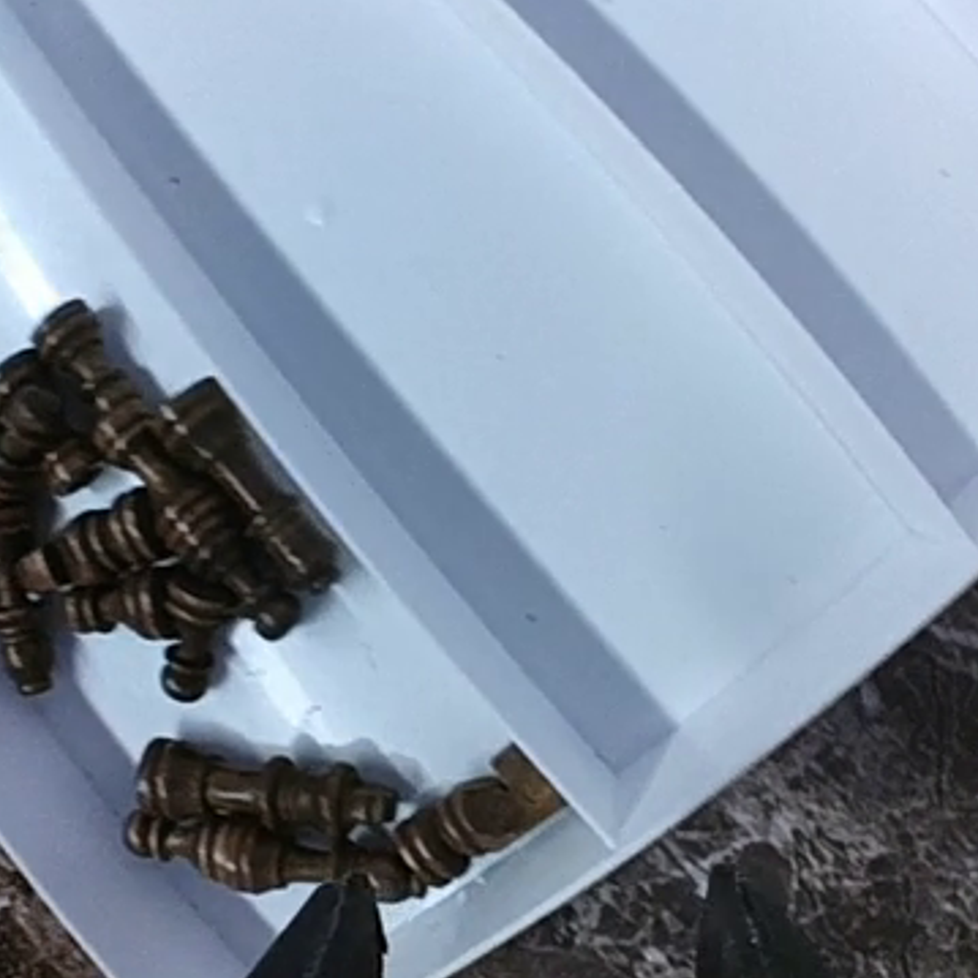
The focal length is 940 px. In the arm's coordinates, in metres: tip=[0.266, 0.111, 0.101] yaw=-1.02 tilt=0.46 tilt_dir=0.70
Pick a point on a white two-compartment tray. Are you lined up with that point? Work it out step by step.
White two-compartment tray: at (660, 224)
Spot straight below the gripper: (571, 740)
Gap right in the picture: about 0.017 m
Gap up in the picture: about 0.097 m
Picture right, in the arm's axes = (cos(yaw), sin(yaw)) = (cos(-1.02), sin(-1.02)) = (0.523, -0.852)
Picture up, in the arm's axes = (-sin(yaw), cos(yaw)) = (0.852, 0.523)
Move = gap right * picture right + gap up * picture up = 0.017 * (0.523, -0.852) + 0.097 * (0.852, 0.523) = (0.092, 0.036) m
Goal = tip + move = (0.266, 0.111) + (0.092, 0.036) = (0.358, 0.147) m
Length of the move = sqrt(0.092^2 + 0.036^2) = 0.099 m
Lined up (within 0.02 m)? 0.099 >= 0.02, so no
